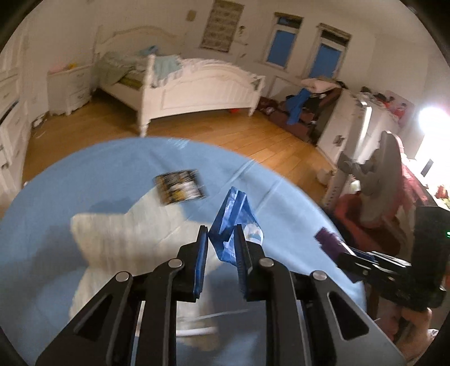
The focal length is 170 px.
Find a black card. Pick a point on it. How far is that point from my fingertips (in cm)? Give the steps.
Where the fingertips would meet: at (220, 233), depth ≈ 13.1 cm
Black card: at (180, 187), depth ≈ 24.3 cm
Forward = object depth - fingertip depth = 24.3 - 13.1 = 11.2 cm
Right of the fingertips ≈ -5.8 cm
Down from the fingertips ≈ -3.5 cm
Total distance = sqrt(forward^2 + right^2 + down^2) = sqrt(11.2^2 + (-5.8)^2 + (-3.5)^2) = 13.1 cm
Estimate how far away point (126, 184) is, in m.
0.219
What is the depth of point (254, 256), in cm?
8.3
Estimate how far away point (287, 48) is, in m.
2.506
